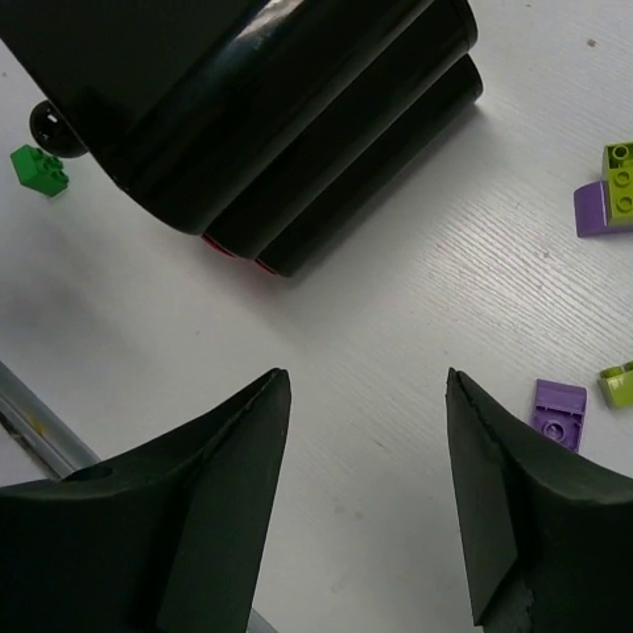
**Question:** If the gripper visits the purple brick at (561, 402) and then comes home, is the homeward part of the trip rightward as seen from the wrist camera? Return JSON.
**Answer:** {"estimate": "no"}

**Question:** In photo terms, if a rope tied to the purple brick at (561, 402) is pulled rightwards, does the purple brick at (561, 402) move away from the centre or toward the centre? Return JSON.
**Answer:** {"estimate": "away from the centre"}

